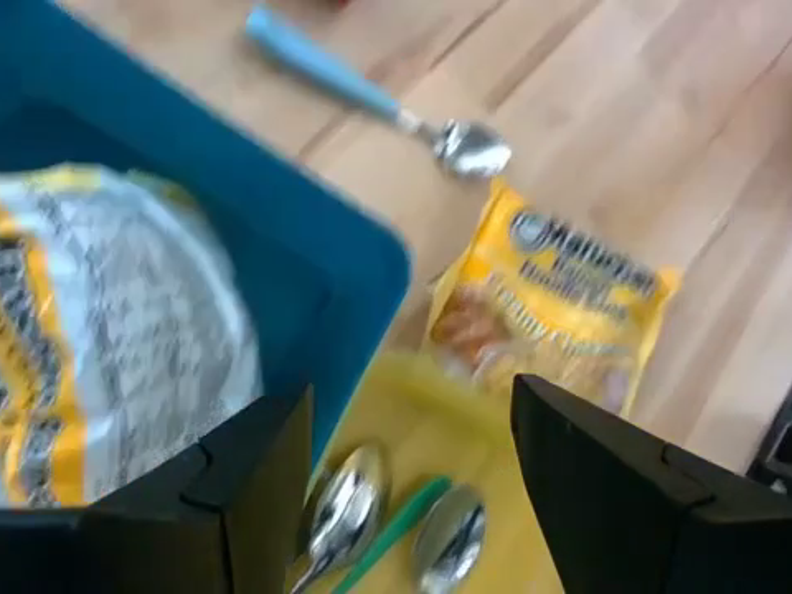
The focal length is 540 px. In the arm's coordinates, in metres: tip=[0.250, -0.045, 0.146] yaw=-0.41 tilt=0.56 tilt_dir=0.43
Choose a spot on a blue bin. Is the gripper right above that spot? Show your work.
Blue bin: pixel (84, 149)
Spot straight below the gripper: (263, 359)
Gap right in the image ≈ -0.079 m
Gap up in the image ≈ 0.094 m
Image right, in the arm's axes = (cos(yaw), sin(yaw)) = (cos(-0.41), sin(-0.41)) = (0.917, -0.399)
Image up, in the arm's axes = (-sin(yaw), cos(yaw)) = (0.399, 0.917)
Move = gap right × image right + gap up × image up = -0.079 × (0.917, -0.399) + 0.094 × (0.399, 0.917) = (-0.035, 0.118) m
Target = tip + move = (0.250, -0.045) + (-0.035, 0.118) = (0.215, 0.073) m
Length of the move = √((-0.035)² + 0.118²) = 0.123 m
Lined up (within 0.02 m)? 0.123 ≥ 0.02, so no
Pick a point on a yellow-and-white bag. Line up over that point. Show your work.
Yellow-and-white bag: pixel (53, 330)
Spot straight below the gripper: (263, 359)
Gap right in the image ≈ -0.075 m
Gap up in the image ≈ 0.014 m
Image right, in the arm's axes = (cos(yaw), sin(yaw)) = (cos(-0.41), sin(-0.41)) = (0.917, -0.399)
Image up, in the arm's axes = (-sin(yaw), cos(yaw)) = (0.399, 0.917)
Move = gap right × image right + gap up × image up = -0.075 × (0.917, -0.399) + 0.014 × (0.399, 0.917) = (-0.063, 0.043) m
Target = tip + move = (0.250, -0.045) + (-0.063, 0.043) = (0.187, -0.002) m
Length of the move = √((-0.063)² + 0.043²) = 0.076 m
Lined up before the move (within 0.02 m)? 0.076 ≥ 0.02, so no
